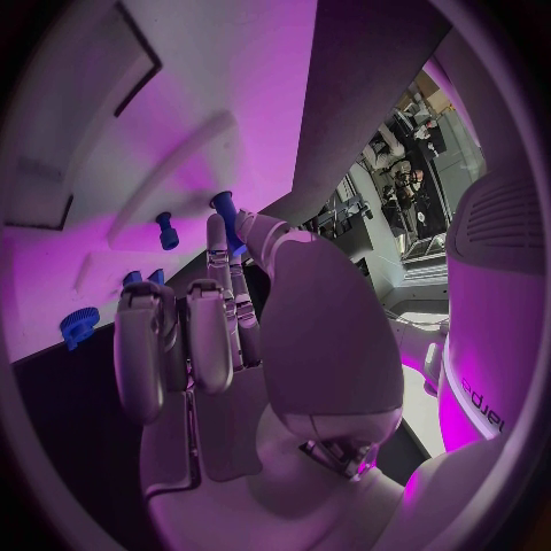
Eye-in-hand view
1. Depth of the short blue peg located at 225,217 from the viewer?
Roughly 12.0 centimeters
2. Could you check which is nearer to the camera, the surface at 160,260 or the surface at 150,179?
The surface at 150,179
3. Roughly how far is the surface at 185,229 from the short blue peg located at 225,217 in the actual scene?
Roughly 4.6 centimeters
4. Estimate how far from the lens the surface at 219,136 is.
Roughly 7.1 centimeters
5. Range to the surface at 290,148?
Roughly 12.4 centimeters
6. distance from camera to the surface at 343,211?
Roughly 136.5 centimeters
